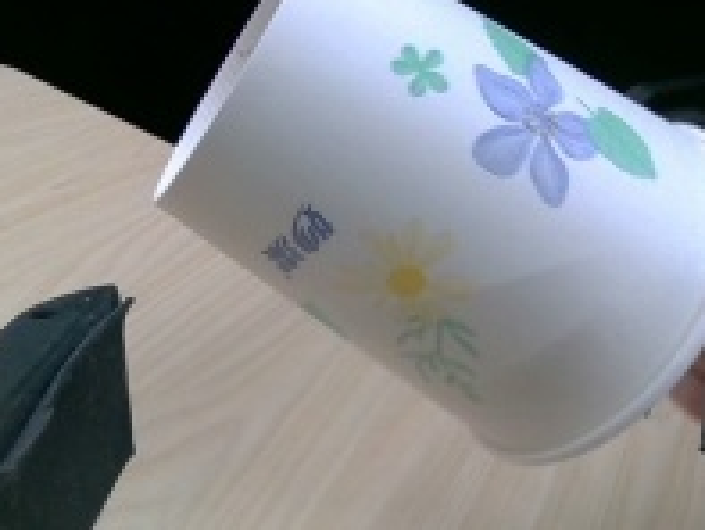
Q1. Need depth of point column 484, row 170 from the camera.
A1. 0.115 m

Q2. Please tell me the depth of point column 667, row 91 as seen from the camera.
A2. 0.215 m

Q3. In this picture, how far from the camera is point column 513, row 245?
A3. 0.117 m

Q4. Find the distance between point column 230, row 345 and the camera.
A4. 0.379 m

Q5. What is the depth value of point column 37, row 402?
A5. 0.074 m

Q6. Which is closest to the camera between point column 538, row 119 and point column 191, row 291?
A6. point column 538, row 119

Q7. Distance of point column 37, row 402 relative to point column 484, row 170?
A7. 0.070 m

